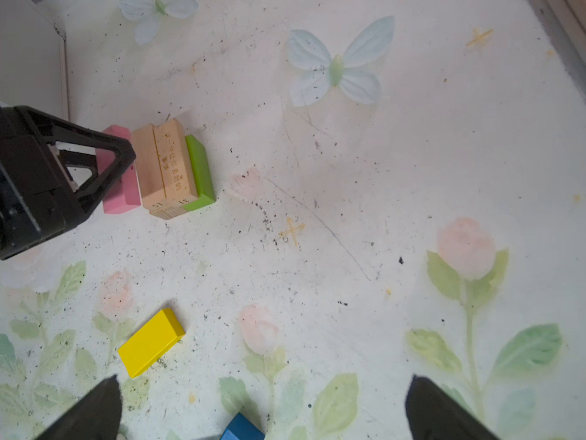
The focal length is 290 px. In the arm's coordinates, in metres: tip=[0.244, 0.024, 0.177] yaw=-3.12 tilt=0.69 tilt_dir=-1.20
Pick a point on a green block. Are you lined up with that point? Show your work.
Green block: at (200, 172)
Spot straight below the gripper: (315, 324)
Error right in the image ≈ -0.102 m
Error up in the image ≈ 0.131 m
Image right, in the arm's axes = (cos(yaw), sin(yaw)) = (cos(-3.12), sin(-3.12)) = (-1.000, -0.022)
Image up, in the arm's axes = (-sin(yaw), cos(yaw)) = (0.022, -1.000)
Move = error right * image right + error up * image up = -0.102 * (-1.000, -0.022) + 0.131 * (0.022, -1.000) = (0.105, -0.129) m
Goal = tip + move = (0.244, 0.024) + (0.105, -0.129) = (0.349, -0.105) m
Distance to move = sqrt(0.105^2 + (-0.129)^2) = 0.166 m
Lined up (within 0.02 m)? 0.166 >= 0.02, so no
